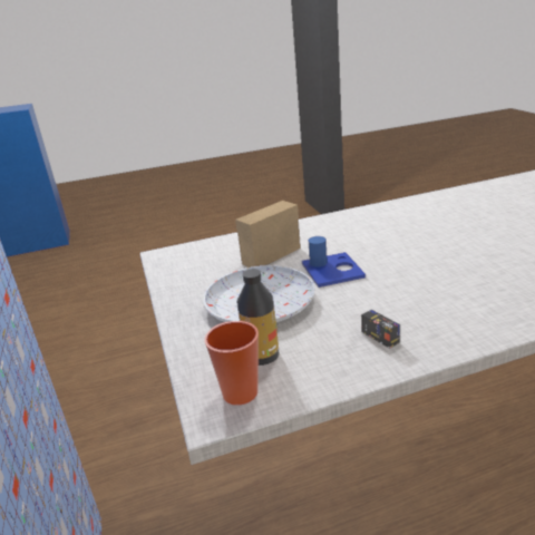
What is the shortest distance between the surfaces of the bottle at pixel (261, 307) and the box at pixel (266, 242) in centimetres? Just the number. 29
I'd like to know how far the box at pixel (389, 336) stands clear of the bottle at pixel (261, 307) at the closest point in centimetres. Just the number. 15
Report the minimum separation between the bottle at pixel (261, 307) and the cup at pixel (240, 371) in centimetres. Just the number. 3
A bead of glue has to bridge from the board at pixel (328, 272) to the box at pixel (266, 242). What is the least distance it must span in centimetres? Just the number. 6
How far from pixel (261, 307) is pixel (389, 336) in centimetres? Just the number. 23
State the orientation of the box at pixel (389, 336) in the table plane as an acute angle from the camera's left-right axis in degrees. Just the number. 55
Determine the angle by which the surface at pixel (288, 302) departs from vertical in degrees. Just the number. 90
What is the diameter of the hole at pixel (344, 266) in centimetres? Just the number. 4
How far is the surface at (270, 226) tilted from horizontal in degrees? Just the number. 90
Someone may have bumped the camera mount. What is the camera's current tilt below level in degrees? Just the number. 27
